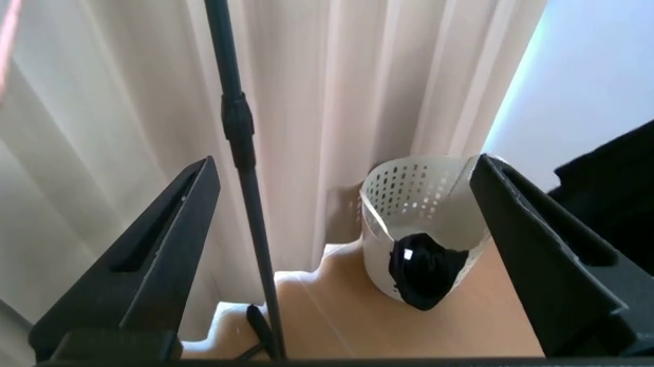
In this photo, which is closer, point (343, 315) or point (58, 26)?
point (58, 26)

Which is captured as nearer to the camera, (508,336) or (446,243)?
(508,336)

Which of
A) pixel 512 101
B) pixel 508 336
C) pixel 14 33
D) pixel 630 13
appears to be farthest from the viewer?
pixel 512 101

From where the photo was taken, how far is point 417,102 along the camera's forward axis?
957mm

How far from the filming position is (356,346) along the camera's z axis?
1006mm

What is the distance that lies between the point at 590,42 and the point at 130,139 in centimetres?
115.2

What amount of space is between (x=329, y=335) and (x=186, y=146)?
2.338 feet

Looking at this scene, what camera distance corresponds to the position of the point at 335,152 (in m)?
0.915

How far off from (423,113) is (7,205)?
926 millimetres

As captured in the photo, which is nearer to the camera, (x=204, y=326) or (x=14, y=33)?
(x=14, y=33)

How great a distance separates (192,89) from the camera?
0.526 meters

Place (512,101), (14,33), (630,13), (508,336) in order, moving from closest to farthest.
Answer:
1. (14,33)
2. (630,13)
3. (508,336)
4. (512,101)

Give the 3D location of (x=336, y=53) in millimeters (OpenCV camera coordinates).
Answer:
(18, -259, 686)

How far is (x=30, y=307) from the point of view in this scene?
557 mm

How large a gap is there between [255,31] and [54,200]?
1.398 ft

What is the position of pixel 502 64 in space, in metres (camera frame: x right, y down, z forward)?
(0.539, -0.367, 1.067)

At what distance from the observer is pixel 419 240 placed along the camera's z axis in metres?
0.865

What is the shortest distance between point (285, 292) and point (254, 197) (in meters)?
0.756

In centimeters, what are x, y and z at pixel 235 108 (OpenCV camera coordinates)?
(-9.4, -7.7, 35.2)

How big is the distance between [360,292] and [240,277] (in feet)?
1.336

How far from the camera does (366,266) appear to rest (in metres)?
1.158

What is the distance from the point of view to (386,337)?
40.36 inches

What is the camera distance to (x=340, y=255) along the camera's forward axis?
48.41 inches
